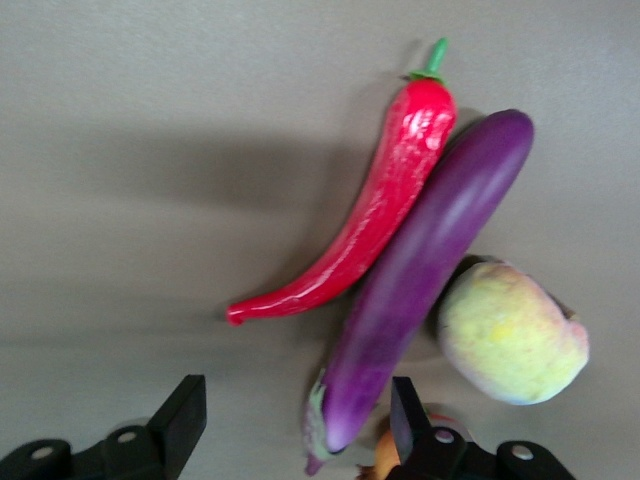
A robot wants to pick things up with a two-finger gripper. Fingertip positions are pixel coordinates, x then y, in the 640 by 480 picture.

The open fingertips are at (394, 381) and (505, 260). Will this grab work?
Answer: No

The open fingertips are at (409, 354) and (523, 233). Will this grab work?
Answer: No

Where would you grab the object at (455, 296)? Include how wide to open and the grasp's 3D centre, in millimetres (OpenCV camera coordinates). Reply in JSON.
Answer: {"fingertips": [[445, 384], [558, 271]], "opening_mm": 87, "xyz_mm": [98, 47, 214]}

